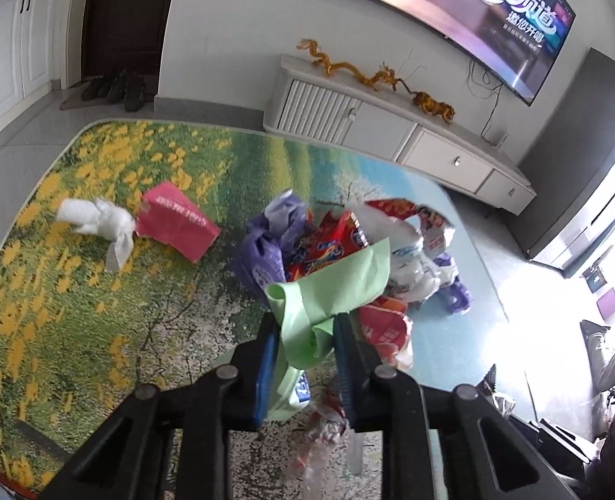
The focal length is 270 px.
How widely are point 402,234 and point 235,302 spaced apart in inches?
6.85

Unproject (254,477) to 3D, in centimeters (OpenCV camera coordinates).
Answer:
(-3.2, 13.7, 11.9)

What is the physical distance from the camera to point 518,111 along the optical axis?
1.209 meters

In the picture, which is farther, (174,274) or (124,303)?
(174,274)

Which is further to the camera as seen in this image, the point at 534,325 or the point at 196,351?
the point at 534,325

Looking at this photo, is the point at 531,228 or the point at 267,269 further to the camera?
the point at 531,228

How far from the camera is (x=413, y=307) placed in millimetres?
243

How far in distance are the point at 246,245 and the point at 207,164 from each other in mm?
144

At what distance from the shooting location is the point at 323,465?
0.135m

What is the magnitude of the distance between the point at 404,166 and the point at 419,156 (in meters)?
0.095

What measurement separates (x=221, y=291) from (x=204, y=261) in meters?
0.030

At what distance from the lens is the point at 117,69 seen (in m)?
1.284

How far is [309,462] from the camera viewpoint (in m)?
0.135

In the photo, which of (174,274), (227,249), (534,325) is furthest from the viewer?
(534,325)

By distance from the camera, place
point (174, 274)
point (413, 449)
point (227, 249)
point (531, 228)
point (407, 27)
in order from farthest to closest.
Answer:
point (531, 228)
point (407, 27)
point (227, 249)
point (174, 274)
point (413, 449)

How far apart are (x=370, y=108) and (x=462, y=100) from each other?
28.27 inches

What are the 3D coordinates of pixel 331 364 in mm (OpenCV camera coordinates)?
(18, 83, 186)

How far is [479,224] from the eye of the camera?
147.2 cm

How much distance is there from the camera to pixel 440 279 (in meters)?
0.220

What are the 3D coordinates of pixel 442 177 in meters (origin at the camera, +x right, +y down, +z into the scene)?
(0.729, -0.390, 1.304)

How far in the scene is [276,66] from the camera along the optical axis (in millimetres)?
1050

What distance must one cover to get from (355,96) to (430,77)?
55.9 cm

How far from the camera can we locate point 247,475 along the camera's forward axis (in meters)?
0.119
